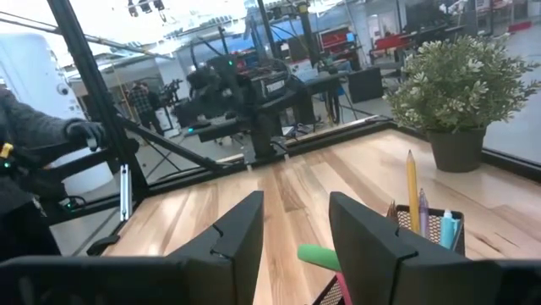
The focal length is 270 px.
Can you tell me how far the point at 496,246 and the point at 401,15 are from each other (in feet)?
13.401

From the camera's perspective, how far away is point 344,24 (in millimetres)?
3637

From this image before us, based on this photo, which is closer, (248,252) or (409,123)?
(248,252)

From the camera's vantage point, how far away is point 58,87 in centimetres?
371.1

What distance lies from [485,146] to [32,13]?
4.911 meters

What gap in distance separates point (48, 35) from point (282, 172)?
449.0 cm

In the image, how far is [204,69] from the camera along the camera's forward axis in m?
0.602

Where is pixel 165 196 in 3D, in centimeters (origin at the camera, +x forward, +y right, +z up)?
(73.4, -28.5, -11.5)

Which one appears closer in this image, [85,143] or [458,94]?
[458,94]

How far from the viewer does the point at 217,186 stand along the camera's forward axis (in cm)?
70.7

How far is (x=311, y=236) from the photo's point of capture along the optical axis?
1.352 ft

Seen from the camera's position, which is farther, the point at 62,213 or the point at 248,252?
the point at 62,213

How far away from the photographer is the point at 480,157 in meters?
0.462

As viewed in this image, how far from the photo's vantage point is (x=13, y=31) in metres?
3.387

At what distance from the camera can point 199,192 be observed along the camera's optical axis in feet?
2.304

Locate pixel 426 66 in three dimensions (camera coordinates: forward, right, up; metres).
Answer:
(0.419, 0.240, 0.135)

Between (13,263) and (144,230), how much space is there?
23.93 inches

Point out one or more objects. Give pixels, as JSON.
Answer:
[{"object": "pens", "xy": [446, 228]}]
